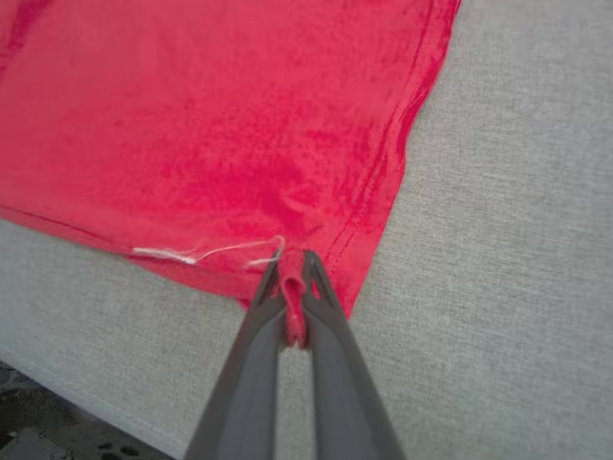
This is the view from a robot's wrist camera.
[INFO] distance from camera to the point at (391, 41): 18 centimetres.
[INFO] measured depth of the point at (469, 243): 15 centimetres.
[INFO] the point at (414, 349) depth from viewpoint: 14 centimetres.
[INFO] the point at (331, 201) depth (from camera): 16 centimetres.
[INFO] dist the point at (160, 296) to the point at (414, 349): 13 centimetres.
